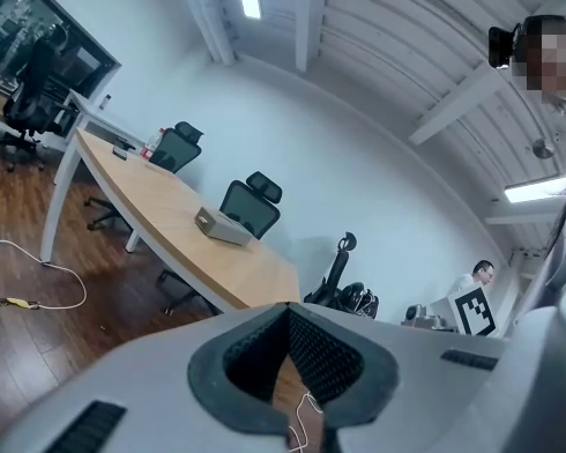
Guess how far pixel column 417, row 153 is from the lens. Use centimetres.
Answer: 176 cm.
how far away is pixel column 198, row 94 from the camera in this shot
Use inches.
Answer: Looks like 77 in.
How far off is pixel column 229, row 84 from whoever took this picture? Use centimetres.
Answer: I'd estimate 196 cm.
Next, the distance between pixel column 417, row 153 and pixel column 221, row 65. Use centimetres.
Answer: approx 305 cm
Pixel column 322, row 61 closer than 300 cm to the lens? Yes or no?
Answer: Yes
